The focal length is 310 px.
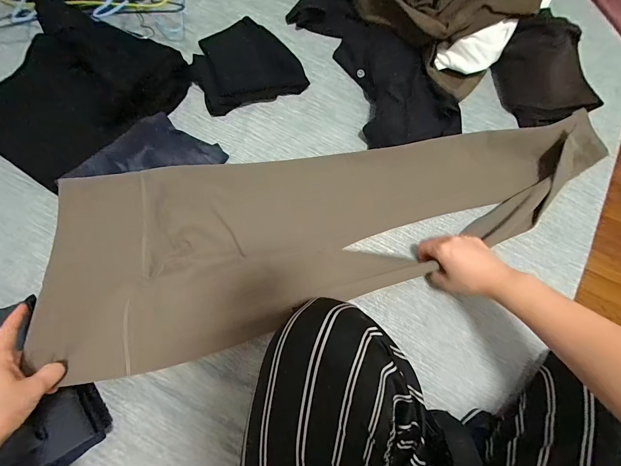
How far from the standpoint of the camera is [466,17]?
525 mm

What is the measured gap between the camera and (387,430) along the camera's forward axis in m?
0.314

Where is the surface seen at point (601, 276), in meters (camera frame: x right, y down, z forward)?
(0.965, 0.143, 1.053)

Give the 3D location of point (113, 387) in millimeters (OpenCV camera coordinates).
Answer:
(-284, 222, 435)

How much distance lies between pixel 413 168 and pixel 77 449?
62.6cm

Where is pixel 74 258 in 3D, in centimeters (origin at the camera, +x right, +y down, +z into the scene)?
(-33.0, 3.5, 42.2)

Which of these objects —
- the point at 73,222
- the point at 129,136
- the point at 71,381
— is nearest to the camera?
the point at 71,381

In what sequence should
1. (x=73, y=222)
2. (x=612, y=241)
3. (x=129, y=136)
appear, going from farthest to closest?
(x=612, y=241) > (x=129, y=136) > (x=73, y=222)

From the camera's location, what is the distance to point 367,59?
23.33 inches

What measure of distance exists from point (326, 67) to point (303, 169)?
22.9 centimetres

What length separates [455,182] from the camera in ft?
1.807

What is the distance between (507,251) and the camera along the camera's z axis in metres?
0.516

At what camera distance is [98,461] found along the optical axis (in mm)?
415

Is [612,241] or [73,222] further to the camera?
[612,241]

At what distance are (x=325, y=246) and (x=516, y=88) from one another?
45.6cm

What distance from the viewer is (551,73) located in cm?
55.3

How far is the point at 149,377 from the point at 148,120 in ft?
1.309

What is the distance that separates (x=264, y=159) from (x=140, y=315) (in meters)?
0.310

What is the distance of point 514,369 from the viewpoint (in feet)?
1.560

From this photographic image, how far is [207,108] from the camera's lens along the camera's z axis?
557 millimetres

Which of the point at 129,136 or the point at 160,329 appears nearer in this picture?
the point at 160,329

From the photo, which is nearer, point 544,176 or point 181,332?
point 181,332

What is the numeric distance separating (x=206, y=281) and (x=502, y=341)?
18.11 inches
